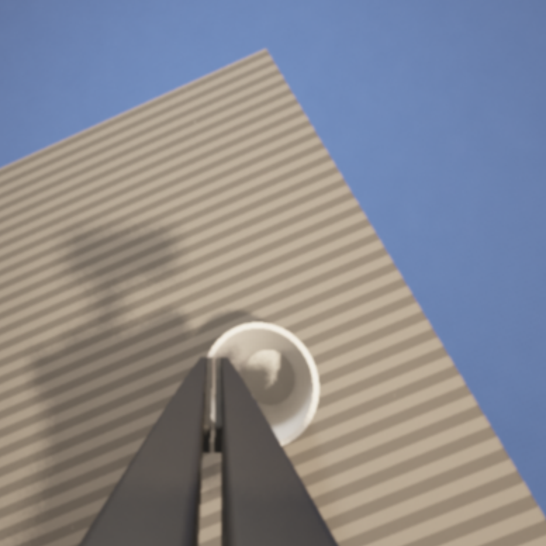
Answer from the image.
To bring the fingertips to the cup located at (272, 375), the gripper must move 5.0 centimetres to the right, 12.1 centimetres down and 17.6 centimetres forward.
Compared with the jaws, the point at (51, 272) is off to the left.
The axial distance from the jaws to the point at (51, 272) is 27.2 centimetres.
